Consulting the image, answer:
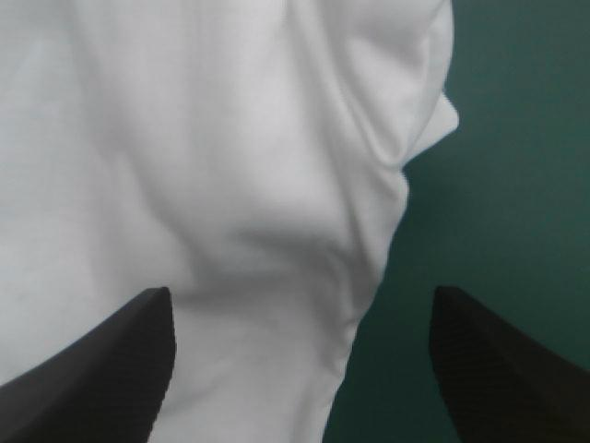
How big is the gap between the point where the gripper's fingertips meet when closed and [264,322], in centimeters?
6.7

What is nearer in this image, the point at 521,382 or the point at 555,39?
the point at 521,382

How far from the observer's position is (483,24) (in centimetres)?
15.5

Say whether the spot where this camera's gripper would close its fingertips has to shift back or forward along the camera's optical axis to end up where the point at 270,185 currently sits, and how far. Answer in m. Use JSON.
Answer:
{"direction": "forward", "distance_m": 0.051}

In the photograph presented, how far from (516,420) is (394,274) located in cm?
9.9

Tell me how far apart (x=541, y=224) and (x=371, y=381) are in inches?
3.56

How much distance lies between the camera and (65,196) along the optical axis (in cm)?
18.1

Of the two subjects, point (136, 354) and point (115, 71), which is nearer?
point (136, 354)

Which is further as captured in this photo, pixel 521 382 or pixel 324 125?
pixel 324 125

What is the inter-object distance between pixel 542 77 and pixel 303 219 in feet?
0.32

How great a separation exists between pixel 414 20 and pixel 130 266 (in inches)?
5.60

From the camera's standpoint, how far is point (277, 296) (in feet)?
0.60

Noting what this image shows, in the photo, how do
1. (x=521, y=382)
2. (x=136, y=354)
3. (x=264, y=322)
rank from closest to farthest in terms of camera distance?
(x=521, y=382) < (x=136, y=354) < (x=264, y=322)

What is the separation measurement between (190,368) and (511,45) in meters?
0.17

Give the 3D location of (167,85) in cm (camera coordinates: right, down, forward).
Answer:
(-4.6, -4.2, 16.8)

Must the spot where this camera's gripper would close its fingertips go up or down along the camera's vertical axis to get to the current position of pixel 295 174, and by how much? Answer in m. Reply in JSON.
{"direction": "up", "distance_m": 0.042}

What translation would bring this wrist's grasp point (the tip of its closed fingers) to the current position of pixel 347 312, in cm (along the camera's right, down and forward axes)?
(2.0, 1.3, 5.9)

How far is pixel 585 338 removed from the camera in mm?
176

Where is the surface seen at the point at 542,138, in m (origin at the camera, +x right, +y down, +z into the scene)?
(0.087, -0.022, 0.162)

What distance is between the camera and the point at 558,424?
0.07 m

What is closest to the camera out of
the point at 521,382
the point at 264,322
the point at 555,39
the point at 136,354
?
the point at 521,382

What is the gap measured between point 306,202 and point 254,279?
3.8 centimetres

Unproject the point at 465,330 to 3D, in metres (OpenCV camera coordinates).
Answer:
(0.037, 0.028, 0.100)

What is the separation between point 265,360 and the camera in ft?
0.62

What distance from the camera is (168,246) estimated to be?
0.599ft

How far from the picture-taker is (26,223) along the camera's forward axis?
18.6 centimetres

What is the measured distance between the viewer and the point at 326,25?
0.16 m
